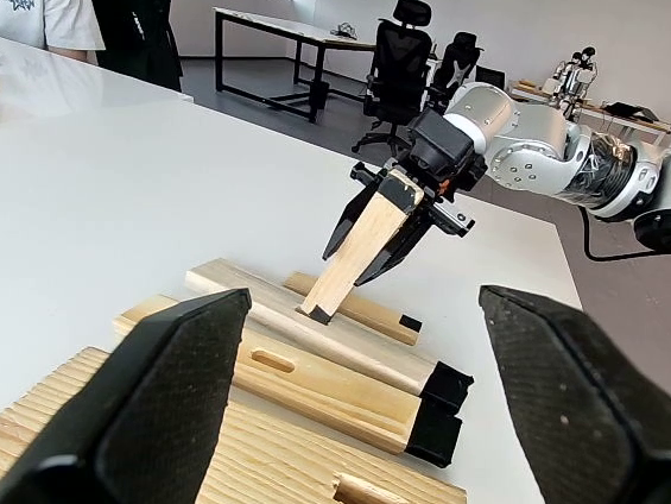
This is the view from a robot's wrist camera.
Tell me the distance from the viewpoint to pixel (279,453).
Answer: 0.193 metres
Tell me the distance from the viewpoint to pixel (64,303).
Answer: 0.286 metres
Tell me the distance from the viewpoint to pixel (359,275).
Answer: 0.264 metres
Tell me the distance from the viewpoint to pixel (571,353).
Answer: 0.057 metres
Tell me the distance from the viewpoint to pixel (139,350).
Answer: 0.063 metres
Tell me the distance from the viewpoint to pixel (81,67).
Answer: 0.843 metres
